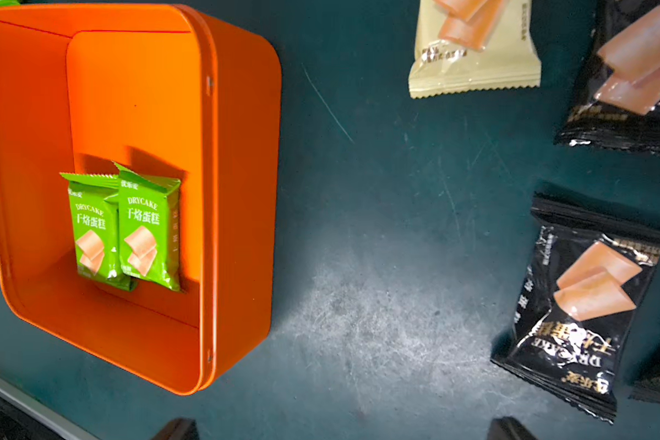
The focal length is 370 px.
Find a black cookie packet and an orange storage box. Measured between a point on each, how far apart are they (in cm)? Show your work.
Black cookie packet: pixel (595, 256), depth ≈ 15.3 cm
Orange storage box: pixel (144, 86), depth ≈ 25.2 cm
Offset across the image ≈ 25.7 cm
Depth offset = 25.2 − 15.3 = 9.9 cm
Distance = √(offset across the image² + depth offset²) = √(25.7² + 9.9²) = 27.5 cm
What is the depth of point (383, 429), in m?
0.228
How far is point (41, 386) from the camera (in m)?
0.395
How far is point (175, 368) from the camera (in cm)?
22.4
